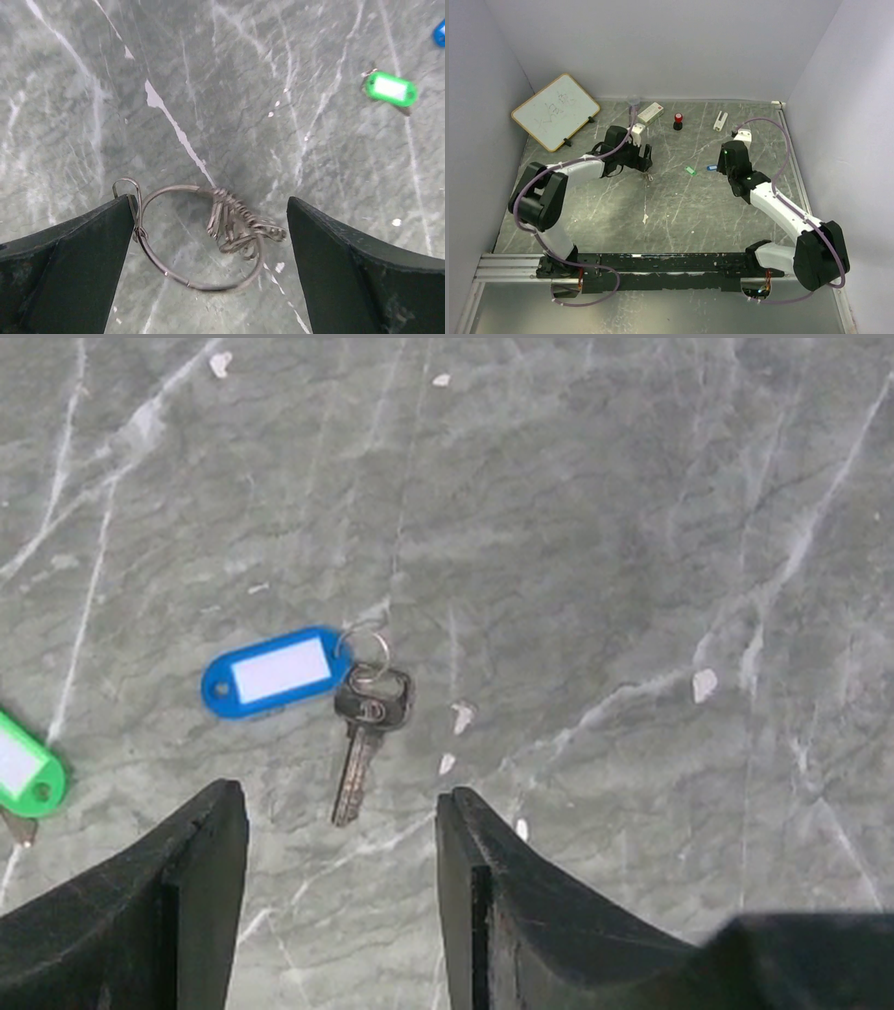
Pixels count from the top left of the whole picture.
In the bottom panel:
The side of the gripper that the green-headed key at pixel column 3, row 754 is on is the left.
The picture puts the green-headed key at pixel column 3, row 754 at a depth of 27.5 centimeters.
